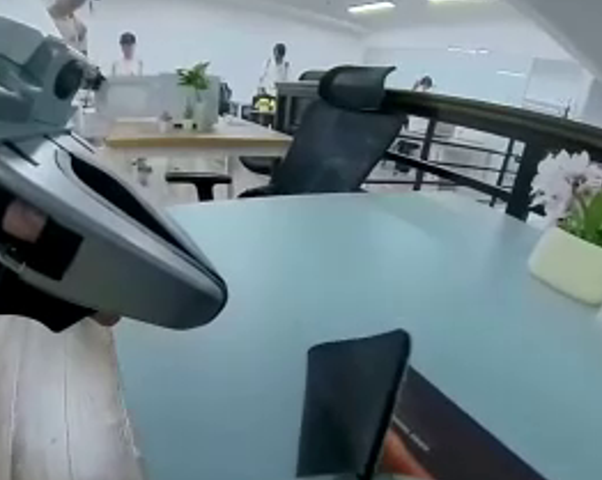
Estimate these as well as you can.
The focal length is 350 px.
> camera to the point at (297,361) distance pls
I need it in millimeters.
238 millimeters
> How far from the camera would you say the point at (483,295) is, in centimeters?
35.1 centimeters
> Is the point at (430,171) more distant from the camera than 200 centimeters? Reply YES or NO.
NO
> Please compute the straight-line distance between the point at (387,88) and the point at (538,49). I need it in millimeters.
4900 millimeters
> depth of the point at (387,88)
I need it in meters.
1.131 meters
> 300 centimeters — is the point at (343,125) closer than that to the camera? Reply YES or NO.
YES
